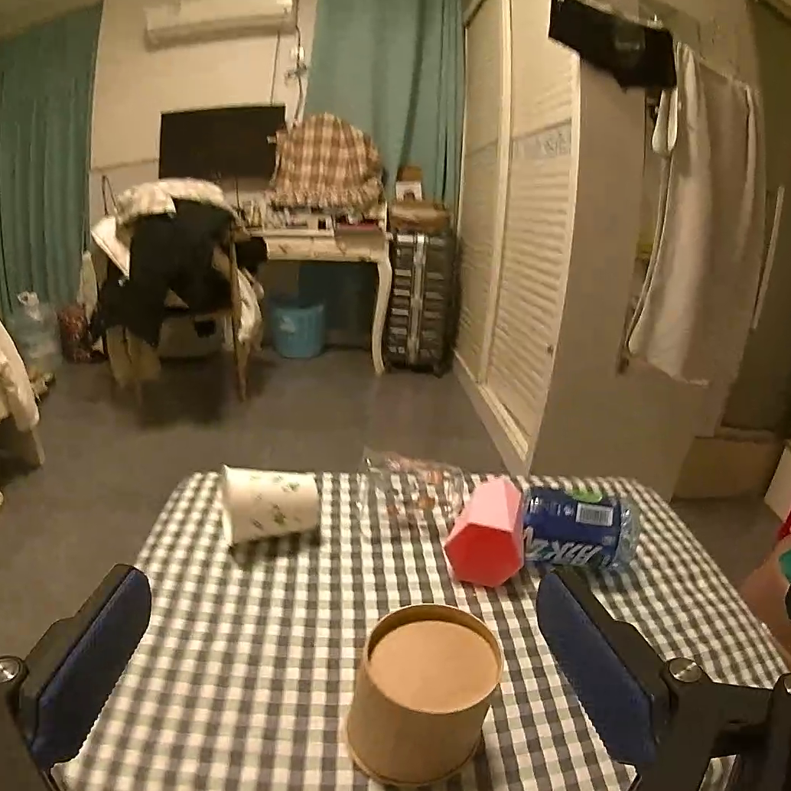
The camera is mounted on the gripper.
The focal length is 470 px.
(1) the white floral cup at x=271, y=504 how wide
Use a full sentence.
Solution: The breadth of the white floral cup at x=271, y=504 is about 6.1 cm.
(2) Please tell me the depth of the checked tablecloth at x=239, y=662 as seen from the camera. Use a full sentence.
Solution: The estimated depth of the checked tablecloth at x=239, y=662 from the camera is 30.4 cm.
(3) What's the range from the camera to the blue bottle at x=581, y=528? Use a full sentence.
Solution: Measured from the camera, the blue bottle at x=581, y=528 is 36.9 cm away.
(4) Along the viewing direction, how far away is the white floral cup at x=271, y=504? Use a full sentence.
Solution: From the lens, the white floral cup at x=271, y=504 is about 40.3 cm away.
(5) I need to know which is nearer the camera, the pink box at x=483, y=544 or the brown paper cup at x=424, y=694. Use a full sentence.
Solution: Weighing the pink box at x=483, y=544 against the brown paper cup at x=424, y=694 for camera distance, the nearer is the brown paper cup.
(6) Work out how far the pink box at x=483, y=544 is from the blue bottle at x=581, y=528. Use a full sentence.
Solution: A straight line from the pink box at x=483, y=544 to the blue bottle at x=581, y=528 would be 9.3 cm long.
